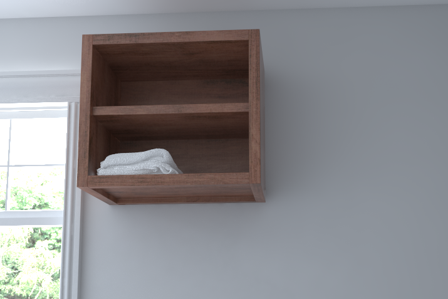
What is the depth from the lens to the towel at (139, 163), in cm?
209.9
